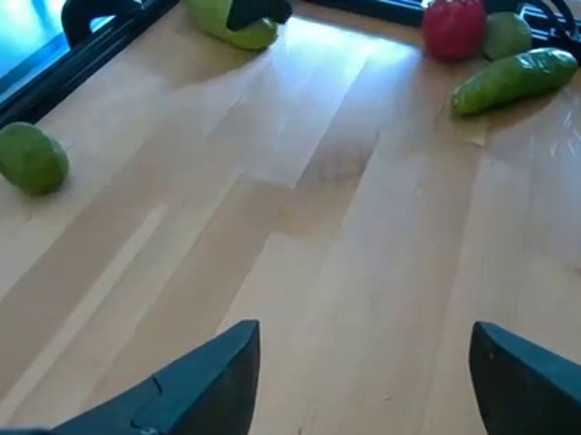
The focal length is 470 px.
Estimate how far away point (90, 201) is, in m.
0.37
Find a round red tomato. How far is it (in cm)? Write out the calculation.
Pixel: (453, 29)
Endpoints: (422, 30), (483, 30)
Span in the image = 483 - 422 = 61 px
True span ≈ 6.4 cm
Depth = focal length * true span / span in the image = 470 * 6.4 / 61 = 49.3 cm
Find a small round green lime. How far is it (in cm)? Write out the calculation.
Pixel: (28, 153)
Endpoints: (8, 180), (51, 137)
Span in the image = sqrt((51 - 8)^2 + (180 - 137)^2) = 61 px
True span ≈ 4.5 cm
Depth = focal length * true span / span in the image = 470 * 4.5 / 61 = 34.7 cm
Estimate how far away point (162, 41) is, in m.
0.51
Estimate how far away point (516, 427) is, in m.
0.09
